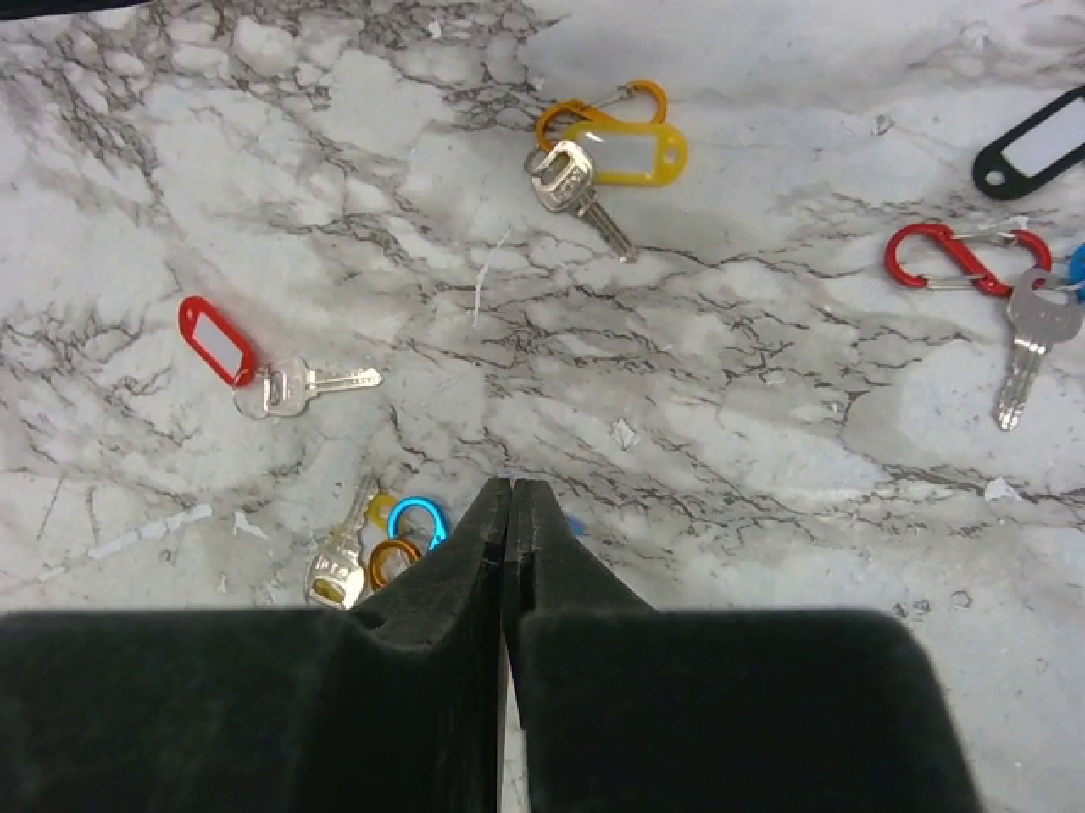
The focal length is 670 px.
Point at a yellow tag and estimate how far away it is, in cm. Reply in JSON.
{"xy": [634, 153], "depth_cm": 25.6}
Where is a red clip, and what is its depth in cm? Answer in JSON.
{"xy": [940, 232], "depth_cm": 22.3}
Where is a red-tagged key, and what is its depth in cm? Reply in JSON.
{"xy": [212, 337], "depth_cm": 28.3}
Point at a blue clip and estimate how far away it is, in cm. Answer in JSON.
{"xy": [404, 503], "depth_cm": 25.0}
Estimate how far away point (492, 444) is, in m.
0.25
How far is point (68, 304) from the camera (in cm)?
30.6
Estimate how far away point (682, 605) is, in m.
0.23
